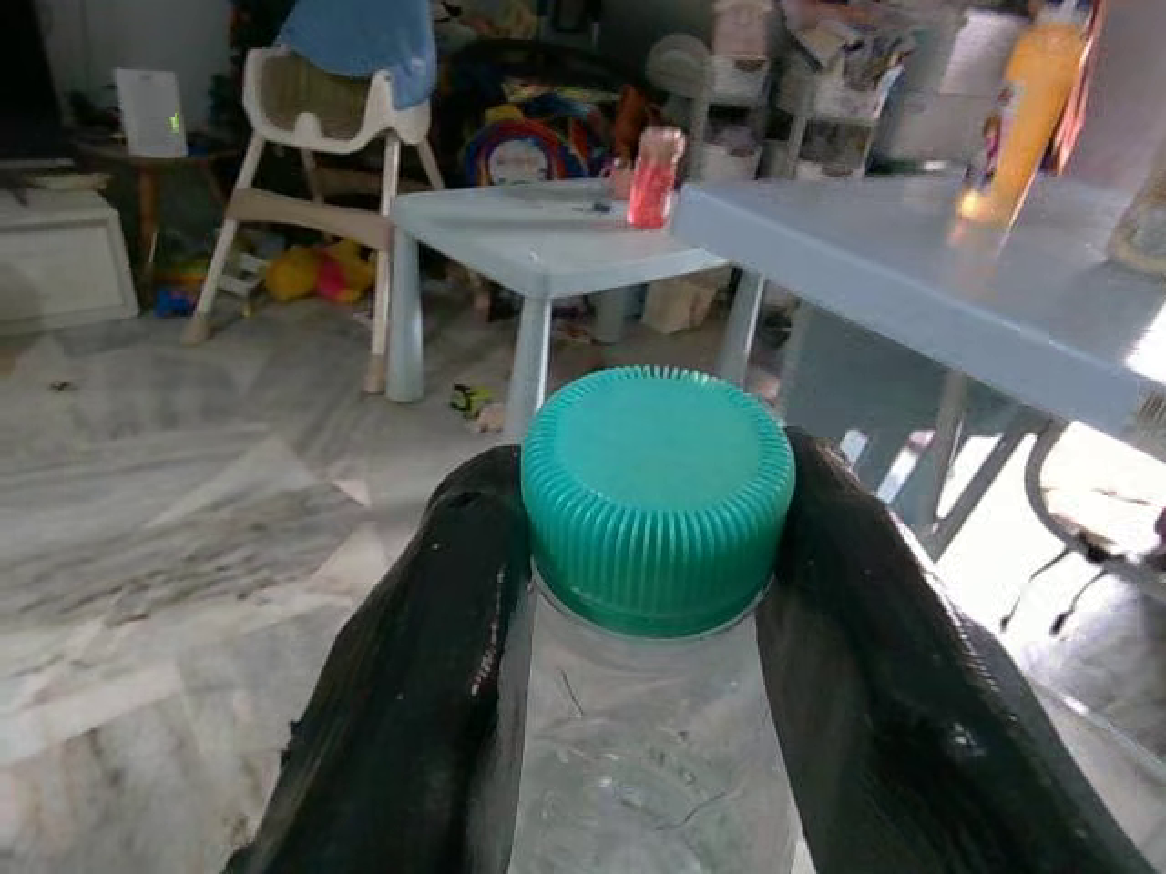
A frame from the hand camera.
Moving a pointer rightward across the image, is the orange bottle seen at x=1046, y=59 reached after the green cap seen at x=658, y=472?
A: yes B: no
A
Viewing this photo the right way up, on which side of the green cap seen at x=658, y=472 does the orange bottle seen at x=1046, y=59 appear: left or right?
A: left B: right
B
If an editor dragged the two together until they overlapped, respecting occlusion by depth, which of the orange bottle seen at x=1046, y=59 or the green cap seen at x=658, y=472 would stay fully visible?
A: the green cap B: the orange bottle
A
